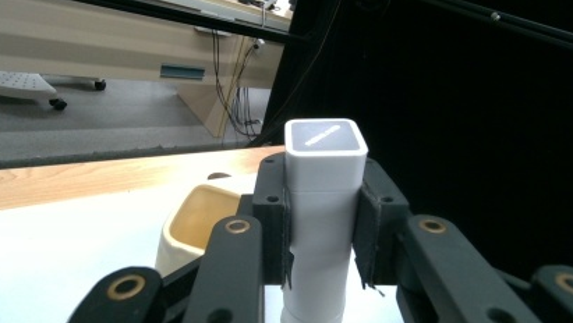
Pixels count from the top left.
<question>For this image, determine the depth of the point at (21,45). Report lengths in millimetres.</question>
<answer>1063 millimeters, roughly.</answer>
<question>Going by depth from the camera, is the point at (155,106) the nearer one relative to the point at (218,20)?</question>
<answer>nope</answer>
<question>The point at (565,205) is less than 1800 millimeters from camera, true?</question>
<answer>yep</answer>
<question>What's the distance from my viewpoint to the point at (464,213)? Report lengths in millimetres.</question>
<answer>About 1130 millimeters.</answer>
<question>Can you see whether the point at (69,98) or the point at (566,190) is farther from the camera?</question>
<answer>The point at (69,98), by depth.</answer>
